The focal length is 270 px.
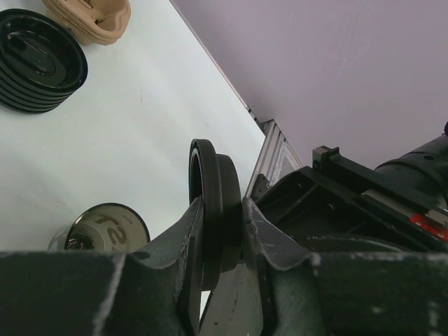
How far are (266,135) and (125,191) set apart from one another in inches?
18.63

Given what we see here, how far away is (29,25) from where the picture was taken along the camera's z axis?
28.7 centimetres

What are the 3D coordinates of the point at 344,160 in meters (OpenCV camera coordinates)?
(0.081, -0.007, 0.188)

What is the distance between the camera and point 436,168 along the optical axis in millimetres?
182

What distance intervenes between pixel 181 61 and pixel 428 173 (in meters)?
0.510

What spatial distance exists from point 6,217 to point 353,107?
2.454 feet

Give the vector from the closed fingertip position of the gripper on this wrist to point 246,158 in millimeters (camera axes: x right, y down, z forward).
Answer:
(52, -48, 522)

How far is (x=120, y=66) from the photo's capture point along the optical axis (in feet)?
1.472

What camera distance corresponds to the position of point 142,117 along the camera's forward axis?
0.458 metres

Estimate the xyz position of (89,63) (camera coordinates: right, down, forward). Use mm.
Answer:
(-205, -161, 408)

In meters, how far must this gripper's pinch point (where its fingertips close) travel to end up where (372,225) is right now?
0.085

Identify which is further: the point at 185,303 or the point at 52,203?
the point at 52,203

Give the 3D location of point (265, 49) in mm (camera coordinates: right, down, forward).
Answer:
(97, -302, 682)

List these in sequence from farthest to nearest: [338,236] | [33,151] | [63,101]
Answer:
[63,101] > [33,151] > [338,236]

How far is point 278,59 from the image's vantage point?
69.1 cm

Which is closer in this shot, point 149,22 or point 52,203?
point 52,203

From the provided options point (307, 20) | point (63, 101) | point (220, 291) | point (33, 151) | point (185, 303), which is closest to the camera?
point (185, 303)

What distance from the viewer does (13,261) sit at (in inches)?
1.32

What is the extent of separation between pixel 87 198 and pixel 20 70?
165 mm

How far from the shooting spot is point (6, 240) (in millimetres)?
284

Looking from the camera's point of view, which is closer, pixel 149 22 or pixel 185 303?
pixel 185 303

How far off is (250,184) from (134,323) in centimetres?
62.1

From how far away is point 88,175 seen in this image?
0.367 m

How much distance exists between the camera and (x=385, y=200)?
157 millimetres

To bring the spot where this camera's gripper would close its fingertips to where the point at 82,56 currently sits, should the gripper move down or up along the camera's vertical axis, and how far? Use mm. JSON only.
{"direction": "up", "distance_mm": 153}

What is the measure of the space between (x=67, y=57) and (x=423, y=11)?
0.639 m

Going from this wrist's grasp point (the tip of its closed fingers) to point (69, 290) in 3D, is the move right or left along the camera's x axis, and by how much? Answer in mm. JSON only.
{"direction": "left", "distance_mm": 16}
